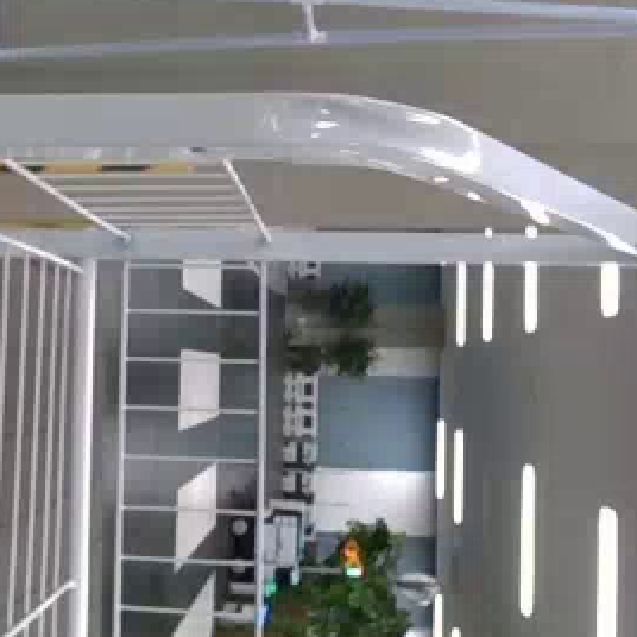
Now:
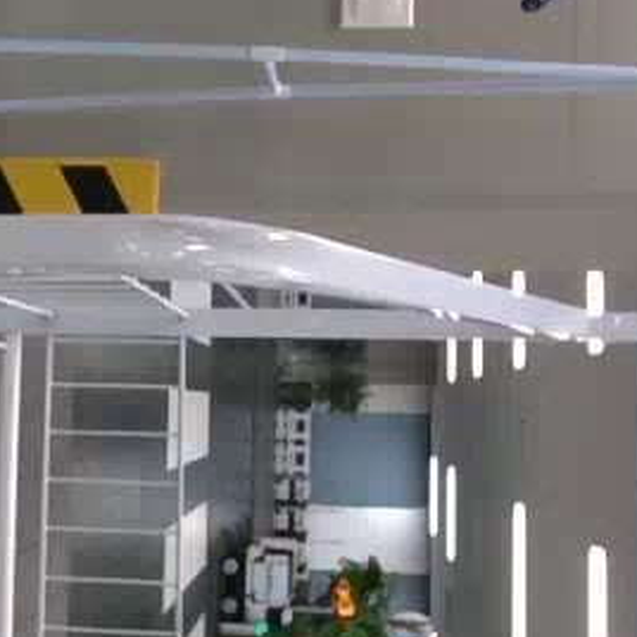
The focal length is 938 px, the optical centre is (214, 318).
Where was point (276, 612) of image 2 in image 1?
[285, 572]
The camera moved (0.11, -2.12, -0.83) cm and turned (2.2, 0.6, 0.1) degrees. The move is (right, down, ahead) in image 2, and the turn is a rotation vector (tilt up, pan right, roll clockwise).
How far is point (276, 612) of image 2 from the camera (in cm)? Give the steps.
Same point in image 1: (285, 572)
Lens distortion: small
Corrected for the turn = (285, 572) rotated by (-2.2, -0.6, -0.1) degrees = (276, 611)
Shift in y = 611 - 612 = -1 px, too small to triangulate
Depth: about 923.2 cm
